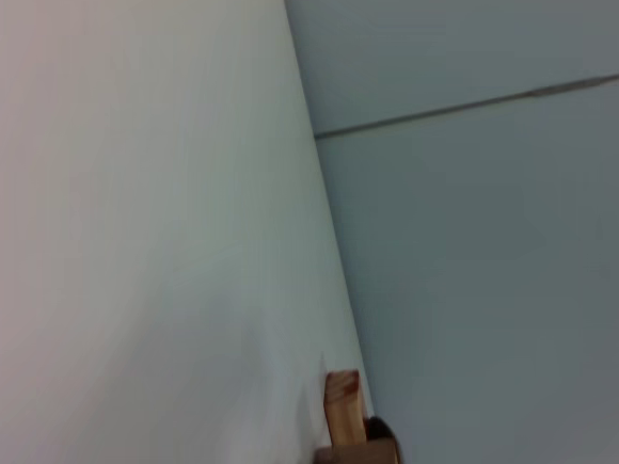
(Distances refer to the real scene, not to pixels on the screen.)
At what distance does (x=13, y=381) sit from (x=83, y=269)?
0.024 m

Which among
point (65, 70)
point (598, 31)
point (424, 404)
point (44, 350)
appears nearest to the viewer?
point (44, 350)

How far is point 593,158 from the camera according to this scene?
488 millimetres

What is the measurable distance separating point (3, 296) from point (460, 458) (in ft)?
1.821

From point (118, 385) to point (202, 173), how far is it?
3.13 inches

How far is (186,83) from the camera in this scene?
171 millimetres

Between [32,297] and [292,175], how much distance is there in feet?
0.876

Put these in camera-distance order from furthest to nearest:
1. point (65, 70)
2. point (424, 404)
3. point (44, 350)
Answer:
point (424, 404), point (65, 70), point (44, 350)

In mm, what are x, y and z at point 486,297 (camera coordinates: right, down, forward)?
(142, 52, 527)

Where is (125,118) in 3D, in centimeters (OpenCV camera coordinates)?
(-3.5, -2.2, 12.4)

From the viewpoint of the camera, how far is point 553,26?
18.34 inches

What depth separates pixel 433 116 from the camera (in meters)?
0.495

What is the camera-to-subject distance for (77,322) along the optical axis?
9.3 centimetres

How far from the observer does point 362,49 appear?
486 mm

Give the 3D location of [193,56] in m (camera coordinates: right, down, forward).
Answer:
(-0.033, -0.050, 0.185)

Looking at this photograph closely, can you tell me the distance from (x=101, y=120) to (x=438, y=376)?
1.574ft

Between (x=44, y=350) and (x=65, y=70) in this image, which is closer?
(x=44, y=350)

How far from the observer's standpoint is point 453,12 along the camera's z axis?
470 mm

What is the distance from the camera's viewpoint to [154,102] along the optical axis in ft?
0.470

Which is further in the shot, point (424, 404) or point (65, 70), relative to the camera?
point (424, 404)

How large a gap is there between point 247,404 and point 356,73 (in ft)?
1.192

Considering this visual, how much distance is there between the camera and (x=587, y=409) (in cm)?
54.1

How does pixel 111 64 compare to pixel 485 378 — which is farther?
pixel 485 378
